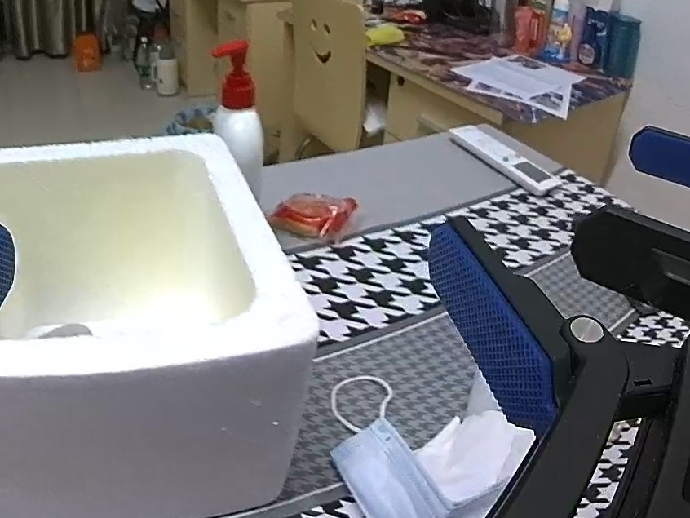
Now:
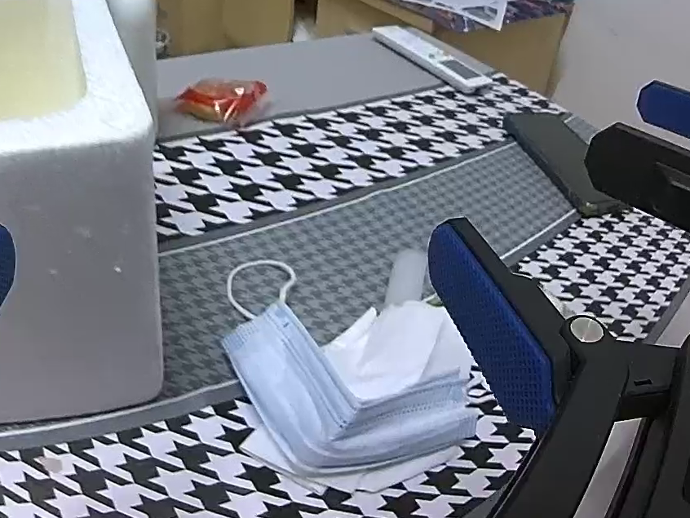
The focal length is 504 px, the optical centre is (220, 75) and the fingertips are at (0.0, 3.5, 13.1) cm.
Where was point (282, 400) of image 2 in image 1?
[385, 501]
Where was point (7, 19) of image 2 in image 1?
[139, 177]
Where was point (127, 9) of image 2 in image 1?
[240, 146]
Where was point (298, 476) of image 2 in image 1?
out of view
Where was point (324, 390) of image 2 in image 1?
[421, 493]
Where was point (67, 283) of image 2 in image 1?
[230, 435]
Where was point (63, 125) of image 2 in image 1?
[245, 327]
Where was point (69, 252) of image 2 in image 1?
[239, 416]
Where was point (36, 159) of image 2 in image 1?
[230, 362]
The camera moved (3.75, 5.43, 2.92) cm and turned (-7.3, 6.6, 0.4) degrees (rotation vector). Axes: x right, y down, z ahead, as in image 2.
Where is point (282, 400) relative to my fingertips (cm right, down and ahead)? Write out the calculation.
In image 1: (385, 501)
Lens distortion: too large to triangulate
Depth by eye ≈ 18.9 cm
Right of the camera ≈ 2.8 cm
Down from the camera ≈ 14.4 cm
Offset = (right, down, depth) - fingertips = (2.8, 14.4, 18.9) - (0.0, 3.5, 13.1) = (2.8, 10.9, 5.8) cm
Between the fingers? no
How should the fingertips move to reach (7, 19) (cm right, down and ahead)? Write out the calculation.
In image 1: (139, 177)
Lens distortion: significant, but it mostly cancels in the depth
With the camera's turn undone = (139, 177) rotated by (7.3, -6.6, -0.4) degrees = (80, 114)
Parallax in y = 114 - 19 = 95 px
Pixels from centre = 114 - 75 = 39 px
Depth = (focal length * move down - pixels from centre * move ahead) / parallax = (504 * 5.43 - 39 * 2.92) / 95 = (2736.72 - 113.88) / 95 = 2622.84 / 95 = 27.6 cm
Right of the camera ≈ -12.5 cm
Down from the camera ≈ -3.3 cm
Offset = (right, down, depth) - fingertips = (-12.5, -3.3, 27.6) - (0.0, 3.5, 13.1) = (-12.5, -6.8, 14.5) cm
Between the fingers? no
